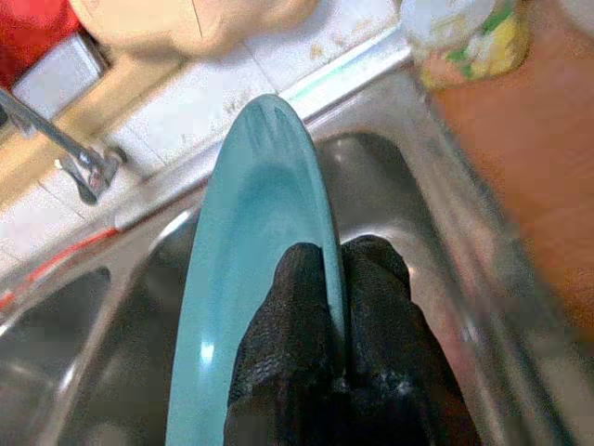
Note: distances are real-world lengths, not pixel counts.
point-to-point distance the spot at (104, 165)–the spot at (158, 246) = 5 inches.
nearer of the spot at (510, 204) and the spot at (139, 106) = The spot at (510, 204).
the spot at (205, 341) → the spot at (139, 106) length = 13 inches.
